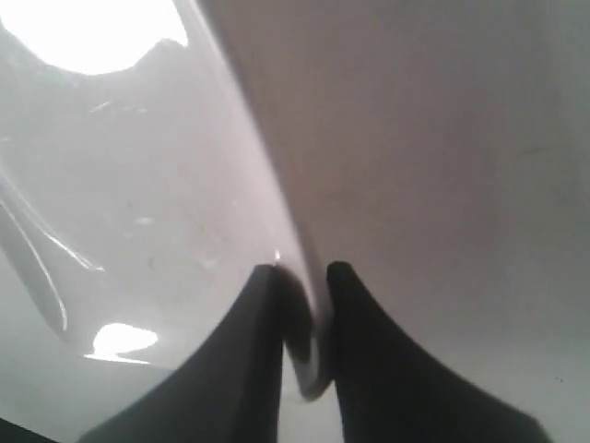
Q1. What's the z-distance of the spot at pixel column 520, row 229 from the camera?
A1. That's 14.1 cm.

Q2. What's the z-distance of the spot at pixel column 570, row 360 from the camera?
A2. That's 14.3 cm.

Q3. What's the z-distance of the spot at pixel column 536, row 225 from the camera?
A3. That's 13.8 cm.

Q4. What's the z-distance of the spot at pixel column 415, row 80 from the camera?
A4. That's 14.4 cm.

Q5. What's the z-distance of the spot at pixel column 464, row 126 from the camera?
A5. That's 14.1 cm.

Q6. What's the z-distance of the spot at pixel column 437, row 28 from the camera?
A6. That's 13.7 cm.

